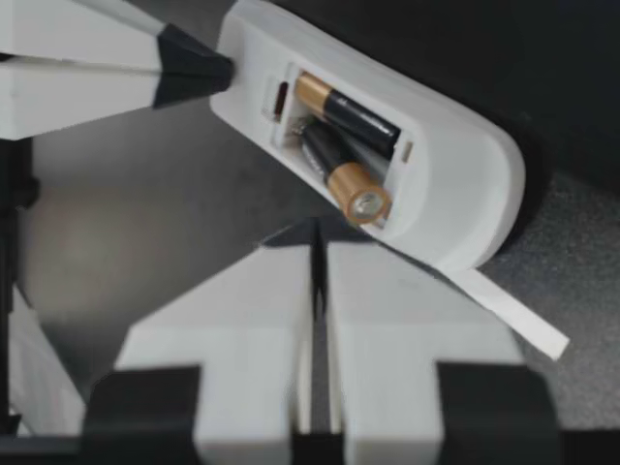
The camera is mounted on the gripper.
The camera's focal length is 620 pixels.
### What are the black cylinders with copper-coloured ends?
They are batteries.

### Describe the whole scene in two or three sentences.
A white, rounded device lies on a dark surface with its compartment open, showing two batteries, one of which is tilted partly out. A white gripper with black tips is at the device's end in the upper left, and another pair of white jaws points in from the bottom. A thin white strip sticks out from beneath the device.

### Need depth of point [441, 223] from the camera.
Point [441, 223] sits about 18.1 cm away.

### Which object lies further away from the lens, point [356, 112] or point [176, 108]?
The more distant is point [176, 108].

### What depth would a depth sensor at the camera report for the thin white strip @ [509, 311]?
Close to 19.0 cm.

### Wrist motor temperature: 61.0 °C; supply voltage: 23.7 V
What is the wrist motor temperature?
The wrist motor temperature is 61.0 °C.

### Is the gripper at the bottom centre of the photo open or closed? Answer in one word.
Closed

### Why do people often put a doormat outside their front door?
To wipe dirt off shoes

